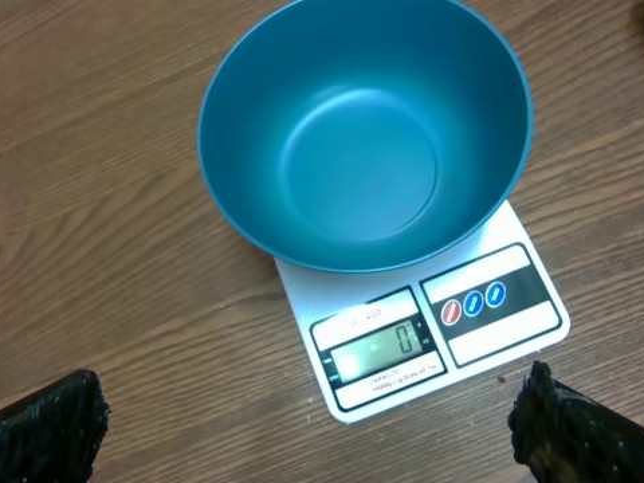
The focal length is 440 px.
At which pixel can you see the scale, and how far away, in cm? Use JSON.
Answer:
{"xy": [491, 315], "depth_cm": 26.1}

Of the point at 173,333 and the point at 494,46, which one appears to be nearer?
the point at 494,46

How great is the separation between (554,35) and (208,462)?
397 millimetres

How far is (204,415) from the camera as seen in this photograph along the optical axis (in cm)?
28.2

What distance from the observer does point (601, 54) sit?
0.326m

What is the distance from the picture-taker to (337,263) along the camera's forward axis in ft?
0.790

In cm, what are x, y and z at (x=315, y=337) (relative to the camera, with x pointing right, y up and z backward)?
(-0.4, -5.9, -27.0)

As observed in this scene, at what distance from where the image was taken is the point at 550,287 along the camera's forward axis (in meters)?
0.261

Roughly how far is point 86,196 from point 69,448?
31.4cm

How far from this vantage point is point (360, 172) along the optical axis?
0.282 metres

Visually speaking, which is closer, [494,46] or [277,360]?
[494,46]

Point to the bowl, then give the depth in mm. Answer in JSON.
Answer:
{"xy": [364, 134], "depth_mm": 288}

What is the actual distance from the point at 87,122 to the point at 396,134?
0.271m

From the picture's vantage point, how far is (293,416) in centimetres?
27.5

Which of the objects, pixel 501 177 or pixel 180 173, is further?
pixel 180 173

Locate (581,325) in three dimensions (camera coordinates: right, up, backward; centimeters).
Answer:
(16.0, -5.2, -26.8)

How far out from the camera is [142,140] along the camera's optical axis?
1.186ft

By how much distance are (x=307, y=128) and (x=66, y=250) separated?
213 millimetres

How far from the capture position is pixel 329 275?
0.280 meters
